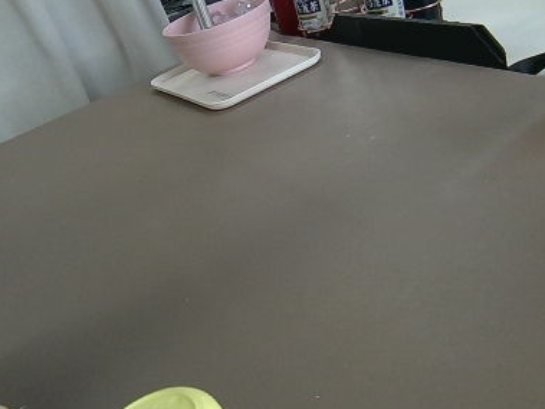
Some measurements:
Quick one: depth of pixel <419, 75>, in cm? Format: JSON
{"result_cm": 91.4}
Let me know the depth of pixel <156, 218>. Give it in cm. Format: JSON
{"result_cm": 77.6}
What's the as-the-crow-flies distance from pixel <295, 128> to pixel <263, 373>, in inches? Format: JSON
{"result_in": 17.9}
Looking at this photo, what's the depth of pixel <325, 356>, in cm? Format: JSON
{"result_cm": 48.6}
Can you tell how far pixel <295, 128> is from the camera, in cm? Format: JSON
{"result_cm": 88.3}
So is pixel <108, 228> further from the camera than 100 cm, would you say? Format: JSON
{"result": false}
